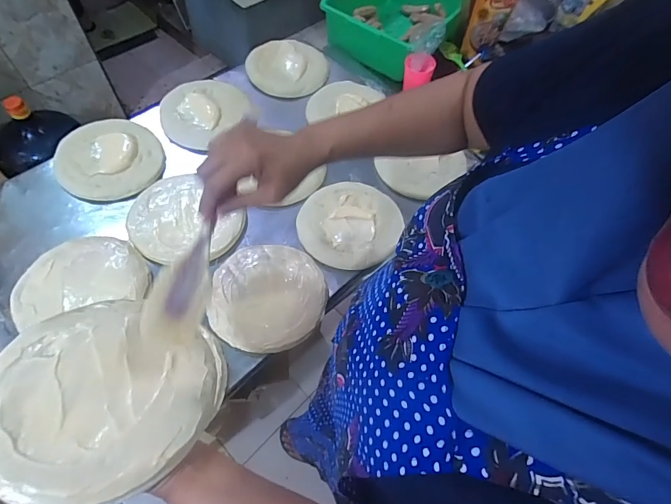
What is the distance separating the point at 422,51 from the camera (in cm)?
100.8

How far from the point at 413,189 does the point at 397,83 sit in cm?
43.7

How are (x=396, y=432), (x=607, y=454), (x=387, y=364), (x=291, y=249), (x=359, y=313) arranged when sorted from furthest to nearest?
(x=291, y=249), (x=359, y=313), (x=387, y=364), (x=396, y=432), (x=607, y=454)

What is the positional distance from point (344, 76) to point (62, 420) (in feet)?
3.13

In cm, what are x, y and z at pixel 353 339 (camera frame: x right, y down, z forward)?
(1.5, 7.3, 31.4)

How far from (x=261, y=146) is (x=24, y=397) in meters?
0.31

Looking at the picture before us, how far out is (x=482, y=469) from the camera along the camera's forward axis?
0.18 metres

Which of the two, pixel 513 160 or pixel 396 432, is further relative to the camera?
pixel 513 160

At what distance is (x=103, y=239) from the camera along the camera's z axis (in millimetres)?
672

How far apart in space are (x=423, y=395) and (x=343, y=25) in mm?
1112

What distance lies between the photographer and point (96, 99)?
5.175ft

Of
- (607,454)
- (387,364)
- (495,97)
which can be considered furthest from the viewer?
(495,97)

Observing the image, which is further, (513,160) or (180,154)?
(180,154)

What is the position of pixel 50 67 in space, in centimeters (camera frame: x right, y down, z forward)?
(-104.4, -67.6, 138.8)

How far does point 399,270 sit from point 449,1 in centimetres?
137.7

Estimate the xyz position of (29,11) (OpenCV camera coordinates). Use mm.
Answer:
(-996, -783, 1232)

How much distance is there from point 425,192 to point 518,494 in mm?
708

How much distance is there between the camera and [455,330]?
222 millimetres

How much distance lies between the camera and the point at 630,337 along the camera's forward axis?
15.4 cm

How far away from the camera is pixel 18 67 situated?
1338 mm

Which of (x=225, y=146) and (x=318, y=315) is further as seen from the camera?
(x=318, y=315)

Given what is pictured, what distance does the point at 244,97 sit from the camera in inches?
36.04

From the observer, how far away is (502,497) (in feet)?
0.55
